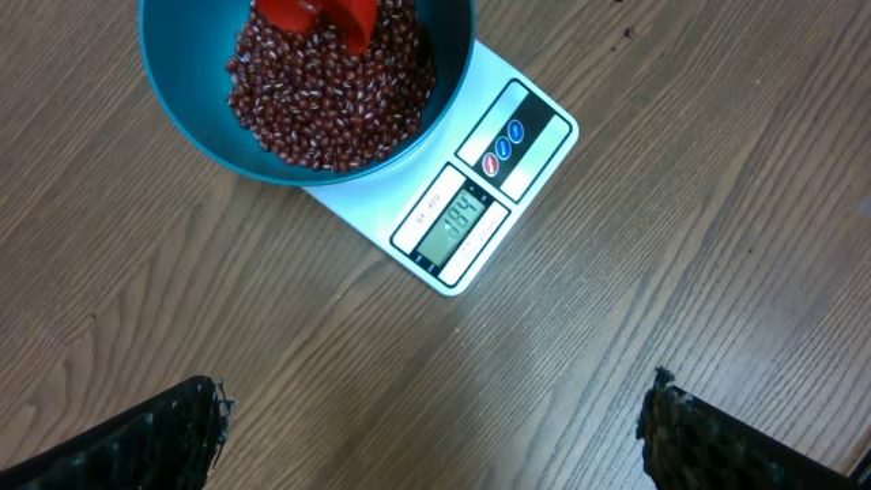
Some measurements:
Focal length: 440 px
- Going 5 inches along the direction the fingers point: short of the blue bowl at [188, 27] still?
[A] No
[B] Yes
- [B]
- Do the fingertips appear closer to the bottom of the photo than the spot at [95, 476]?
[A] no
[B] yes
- [A]
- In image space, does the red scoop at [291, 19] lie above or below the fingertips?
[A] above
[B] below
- [A]
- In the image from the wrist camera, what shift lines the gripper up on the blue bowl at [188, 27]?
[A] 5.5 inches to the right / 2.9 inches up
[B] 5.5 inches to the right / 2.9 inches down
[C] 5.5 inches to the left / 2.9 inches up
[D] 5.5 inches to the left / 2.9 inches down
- [C]
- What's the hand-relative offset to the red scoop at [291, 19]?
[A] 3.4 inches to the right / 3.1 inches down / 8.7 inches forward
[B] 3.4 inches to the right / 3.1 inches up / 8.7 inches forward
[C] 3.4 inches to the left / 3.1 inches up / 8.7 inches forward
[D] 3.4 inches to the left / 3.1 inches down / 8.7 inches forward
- [C]
